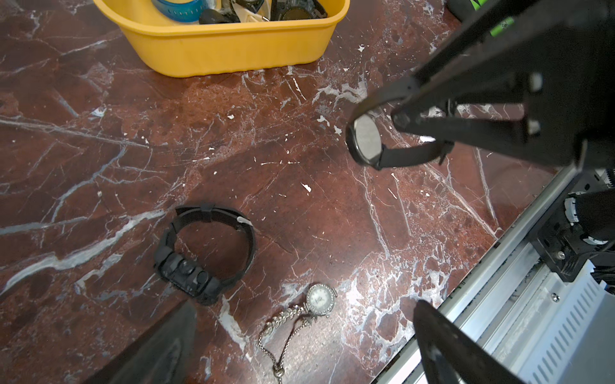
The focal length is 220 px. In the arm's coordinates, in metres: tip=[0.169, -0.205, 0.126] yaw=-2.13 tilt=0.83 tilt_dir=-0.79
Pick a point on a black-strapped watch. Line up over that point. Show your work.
Black-strapped watch: at (178, 269)
Where the gripper would land: (276, 290)
Gap right in the image ≈ -0.074 m
Gap up in the image ≈ 0.018 m
Image right, in the arm's axes = (cos(yaw), sin(yaw)) = (cos(-2.13), sin(-2.13)) = (-0.531, -0.848)
Image up, in the arm's axes = (-sin(yaw), cos(yaw)) = (0.848, -0.531)
Move = gap right * image right + gap up * image up = -0.074 * (-0.531, -0.848) + 0.018 * (0.848, -0.531) = (0.055, 0.053) m
Target = tip + move = (0.169, -0.205) + (0.055, 0.053) = (0.224, -0.152) m
Distance to move = sqrt(0.055^2 + 0.053^2) = 0.076 m
Lined up before the move (within 0.02 m)? 0.076 >= 0.02, so no
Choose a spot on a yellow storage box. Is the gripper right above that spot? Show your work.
Yellow storage box: at (180, 50)
Where the gripper would land: (276, 290)
Gap right in the image ≈ -0.103 m
Gap up in the image ≈ 0.201 m
Image right, in the arm's axes = (cos(yaw), sin(yaw)) = (cos(-2.13), sin(-2.13)) = (-0.531, -0.848)
Image up, in the arm's axes = (-sin(yaw), cos(yaw)) = (0.848, -0.531)
Move = gap right * image right + gap up * image up = -0.103 * (-0.531, -0.848) + 0.201 * (0.848, -0.531) = (0.225, -0.019) m
Target = tip + move = (0.169, -0.205) + (0.225, -0.019) = (0.394, -0.224) m
Distance to move = sqrt(0.225^2 + (-0.019)^2) = 0.226 m
Lined up (within 0.02 m)? 0.226 >= 0.02, so no
